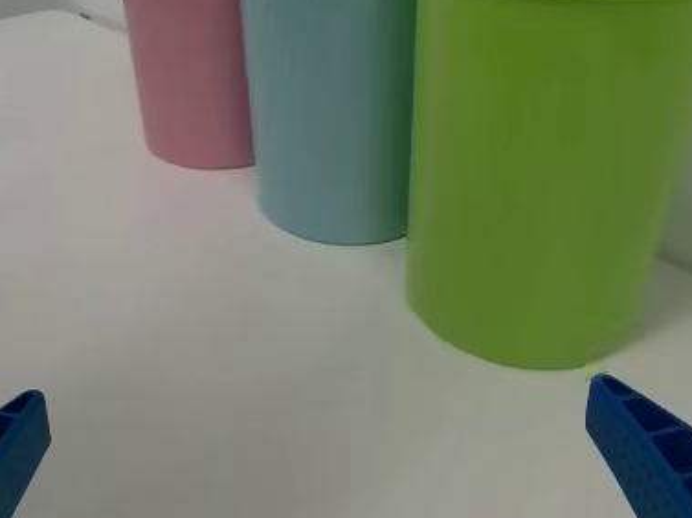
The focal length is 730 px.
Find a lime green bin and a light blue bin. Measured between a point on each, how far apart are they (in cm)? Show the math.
Lime green bin: pixel (551, 114), depth ≈ 33.8 cm
Light blue bin: pixel (329, 13), depth ≈ 43.9 cm
Difference in the image plane ≈ 12.5 cm
Depth difference = 43.9 - 33.8 = 10.1 cm
Distance = sqrt(difference in the image plane^2 + depth difference^2) = sqrt(12.5^2 + 10.1^2) = 16.1 cm
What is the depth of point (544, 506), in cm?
34.4
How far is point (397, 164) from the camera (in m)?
0.502
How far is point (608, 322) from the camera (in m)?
0.411
